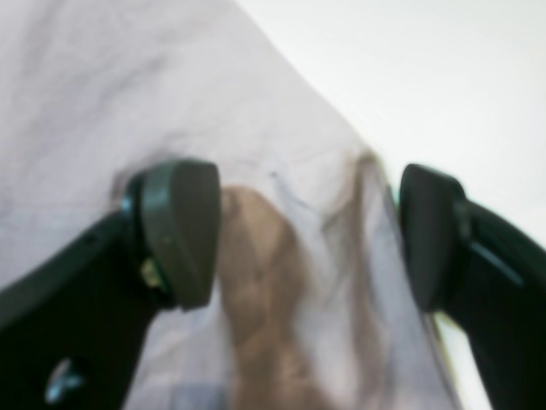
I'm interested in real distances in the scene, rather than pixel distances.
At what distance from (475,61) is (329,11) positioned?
5.6 cm

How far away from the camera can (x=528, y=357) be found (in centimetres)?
5.7

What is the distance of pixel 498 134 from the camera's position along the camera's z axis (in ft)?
0.365

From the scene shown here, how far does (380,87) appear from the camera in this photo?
4.78 inches

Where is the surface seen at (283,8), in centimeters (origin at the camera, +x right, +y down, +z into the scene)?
(0.5, -7.3, 13.4)

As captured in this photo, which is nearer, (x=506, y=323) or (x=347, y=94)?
(x=506, y=323)

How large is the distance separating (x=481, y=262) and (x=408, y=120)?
6.5cm

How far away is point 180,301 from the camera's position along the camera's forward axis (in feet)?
0.271

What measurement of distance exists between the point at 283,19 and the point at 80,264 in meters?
0.111

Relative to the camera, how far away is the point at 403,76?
0.121 metres

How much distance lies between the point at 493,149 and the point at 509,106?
1.7 cm

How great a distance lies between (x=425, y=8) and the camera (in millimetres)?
124

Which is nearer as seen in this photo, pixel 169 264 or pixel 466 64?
pixel 169 264

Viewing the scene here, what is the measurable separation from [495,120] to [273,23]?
0.087 m

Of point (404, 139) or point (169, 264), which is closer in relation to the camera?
point (169, 264)

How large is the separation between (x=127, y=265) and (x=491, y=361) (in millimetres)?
78

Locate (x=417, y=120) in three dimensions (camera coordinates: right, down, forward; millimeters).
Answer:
(50, -29, 117)

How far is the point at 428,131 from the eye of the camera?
115 mm

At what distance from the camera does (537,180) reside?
0.106m

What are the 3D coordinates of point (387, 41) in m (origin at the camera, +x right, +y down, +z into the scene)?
(0.041, -0.059, 0.124)

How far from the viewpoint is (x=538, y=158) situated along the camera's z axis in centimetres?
10.7
